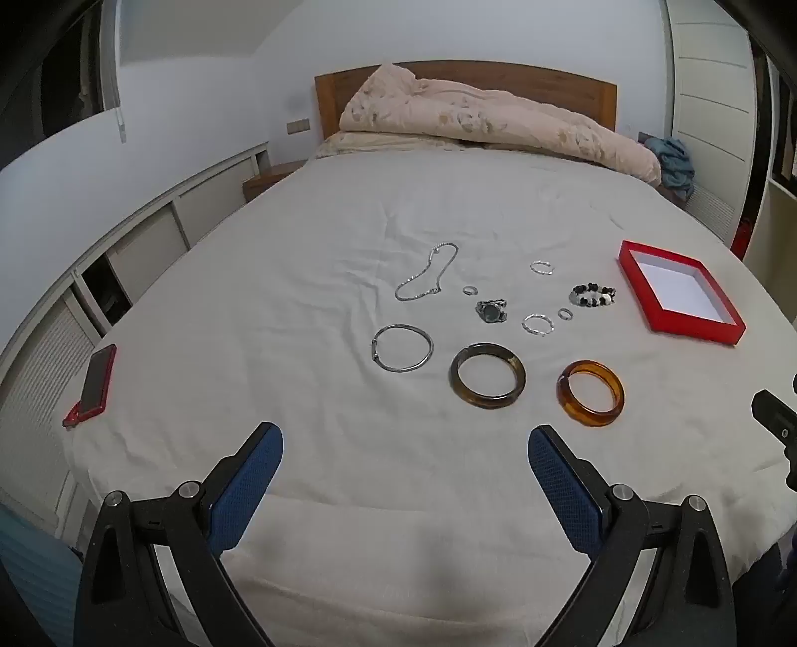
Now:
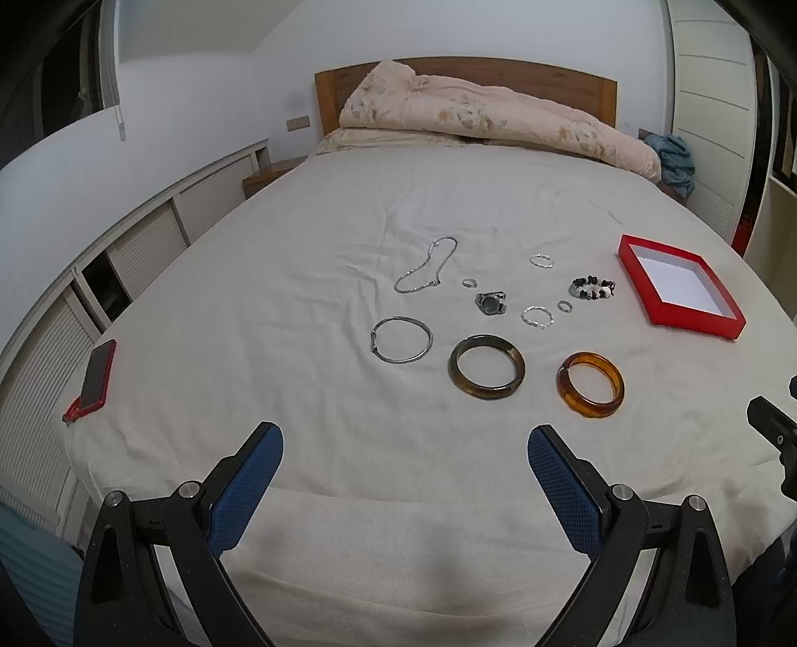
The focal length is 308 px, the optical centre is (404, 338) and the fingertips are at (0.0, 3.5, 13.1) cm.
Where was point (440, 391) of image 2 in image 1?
[441, 399]
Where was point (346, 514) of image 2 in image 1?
[346, 522]
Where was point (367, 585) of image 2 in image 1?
[369, 592]
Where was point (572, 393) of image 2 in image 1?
[573, 402]
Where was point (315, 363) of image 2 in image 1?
[315, 370]
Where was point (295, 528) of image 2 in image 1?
[295, 535]
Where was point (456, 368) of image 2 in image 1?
[456, 377]
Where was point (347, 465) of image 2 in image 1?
[346, 473]
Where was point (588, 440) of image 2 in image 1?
[588, 449]
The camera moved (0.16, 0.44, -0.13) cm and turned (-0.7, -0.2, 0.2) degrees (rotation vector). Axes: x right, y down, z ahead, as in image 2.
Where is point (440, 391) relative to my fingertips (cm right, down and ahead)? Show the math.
Same point in image 1: (441, 399)
Lens distortion: small
Corrected for the turn = (441, 399) rotated by (0.7, 0.2, -0.2) degrees = (442, 395)
Disparity in y = 395 − 391 = 4 px, too small to triangulate
Depth ≈ 28.4 cm
Right of the camera = (x − centre x) × depth ÷ focal length = (440 − 404) × 28.4 ÷ 308 = 3.3 cm
Down from the camera = (y − centre y) × depth ÷ focal length = (391 − 338) × 28.4 ÷ 308 = 4.9 cm
From the fingertips = (right, down, depth) − fingertips = (3.3, 4.9, 28.4) − (0.0, 3.5, 13.1) = (3.3, 1.4, 15.3) cm
If I closed now, would that point be between the fingertips? no
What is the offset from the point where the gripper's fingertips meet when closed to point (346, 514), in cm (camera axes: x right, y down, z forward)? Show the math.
Same point in image 1: (346, 522)
Lens distortion: too large to triangulate
Depth ≈ 20.6 cm
Right of the camera ≈ -4.5 cm
Down from the camera ≈ 13.6 cm
From the fingertips = (right, down, depth) − fingertips = (-4.5, 13.6, 20.6) − (0.0, 3.5, 13.1) = (-4.5, 10.1, 7.5) cm
If I closed now, would that point be between the fingertips? no
